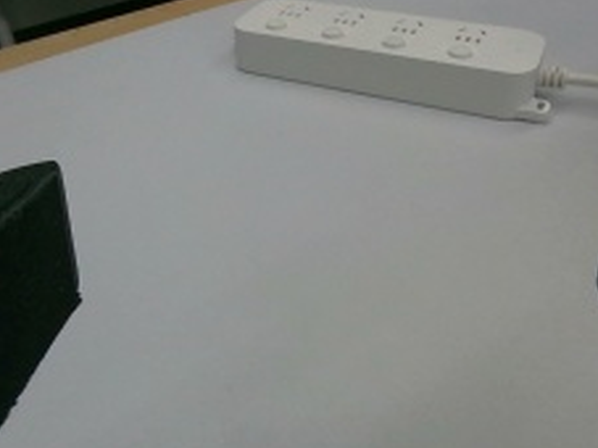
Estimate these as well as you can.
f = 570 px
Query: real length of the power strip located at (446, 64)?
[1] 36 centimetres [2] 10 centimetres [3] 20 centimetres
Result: 3
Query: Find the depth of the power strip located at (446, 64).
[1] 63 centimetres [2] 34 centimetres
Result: 2
